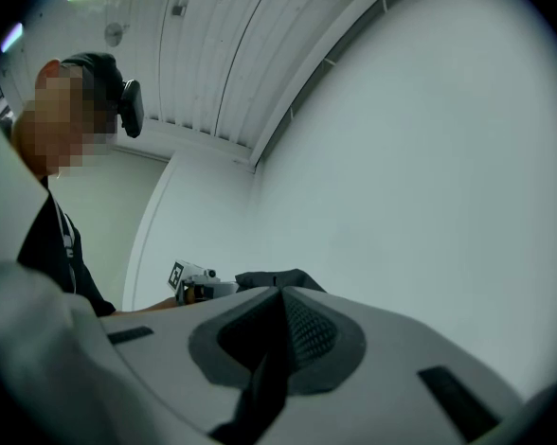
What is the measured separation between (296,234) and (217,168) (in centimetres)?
142.6

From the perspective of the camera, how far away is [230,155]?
5.376ft

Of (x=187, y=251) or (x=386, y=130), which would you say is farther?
(x=187, y=251)

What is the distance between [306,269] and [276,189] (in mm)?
732

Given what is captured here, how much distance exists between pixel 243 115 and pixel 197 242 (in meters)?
1.44

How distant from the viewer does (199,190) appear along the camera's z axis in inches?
55.84

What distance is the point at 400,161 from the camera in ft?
1.01

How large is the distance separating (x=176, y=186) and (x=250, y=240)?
0.98 meters

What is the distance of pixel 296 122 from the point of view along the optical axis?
3.756 feet

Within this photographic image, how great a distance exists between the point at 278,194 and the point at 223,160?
1.11 metres

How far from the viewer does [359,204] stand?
0.42 meters

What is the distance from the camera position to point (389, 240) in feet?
1.00

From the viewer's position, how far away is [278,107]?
1.07 m

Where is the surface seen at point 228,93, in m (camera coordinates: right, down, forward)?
(-0.505, -1.296, 1.087)

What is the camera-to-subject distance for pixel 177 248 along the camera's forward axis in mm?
1165

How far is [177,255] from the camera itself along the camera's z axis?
3.771 ft

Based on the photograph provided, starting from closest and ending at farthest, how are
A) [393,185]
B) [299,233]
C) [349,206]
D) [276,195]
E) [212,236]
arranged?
[393,185] < [349,206] < [299,233] < [276,195] < [212,236]

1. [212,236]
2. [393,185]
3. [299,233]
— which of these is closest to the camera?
[393,185]

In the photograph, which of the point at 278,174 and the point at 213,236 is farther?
the point at 213,236

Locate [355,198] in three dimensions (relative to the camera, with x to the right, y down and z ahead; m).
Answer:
(0.255, -0.079, 0.434)

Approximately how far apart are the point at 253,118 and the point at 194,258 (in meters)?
1.59

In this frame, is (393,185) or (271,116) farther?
(271,116)

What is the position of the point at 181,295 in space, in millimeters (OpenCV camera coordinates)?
(-191, 146, 235)
